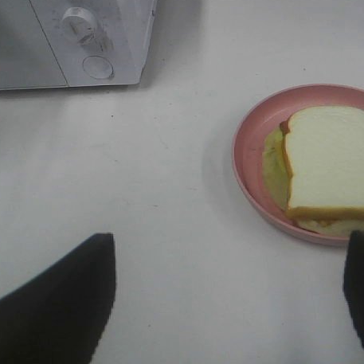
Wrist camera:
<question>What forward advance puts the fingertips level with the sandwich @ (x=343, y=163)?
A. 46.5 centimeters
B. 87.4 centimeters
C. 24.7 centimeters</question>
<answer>C. 24.7 centimeters</answer>
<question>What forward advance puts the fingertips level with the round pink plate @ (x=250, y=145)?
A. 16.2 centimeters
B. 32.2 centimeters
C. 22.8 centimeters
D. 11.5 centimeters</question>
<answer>B. 32.2 centimeters</answer>
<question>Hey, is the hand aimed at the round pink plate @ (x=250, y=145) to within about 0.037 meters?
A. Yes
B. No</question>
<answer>B. No</answer>
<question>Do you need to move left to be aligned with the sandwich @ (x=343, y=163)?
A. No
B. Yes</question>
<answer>A. No</answer>
